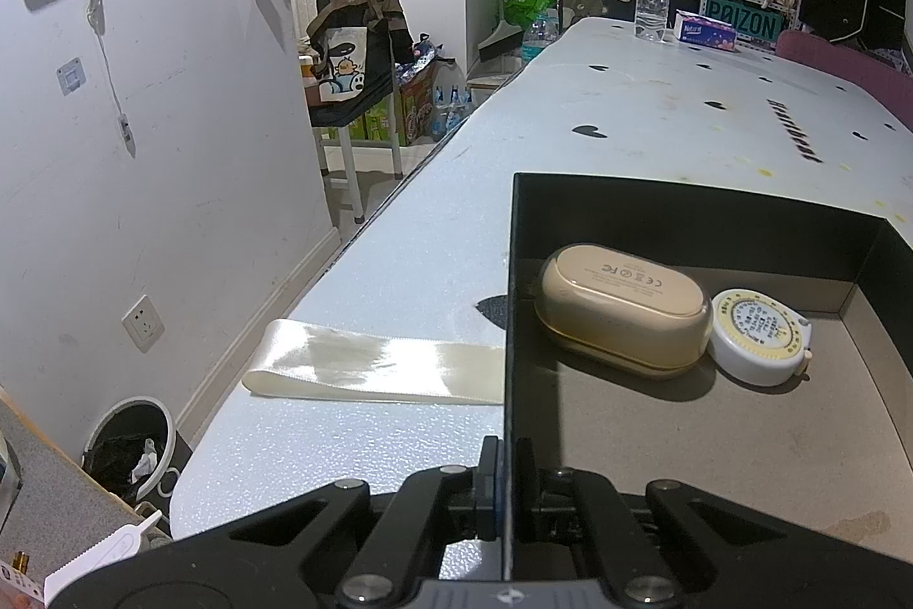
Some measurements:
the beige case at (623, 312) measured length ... 7.2 centimeters
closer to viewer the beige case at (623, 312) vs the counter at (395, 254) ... the beige case
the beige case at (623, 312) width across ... 4.5 centimeters
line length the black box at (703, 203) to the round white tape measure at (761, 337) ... 6.5 centimeters
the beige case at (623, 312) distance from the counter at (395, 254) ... 14.1 centimeters
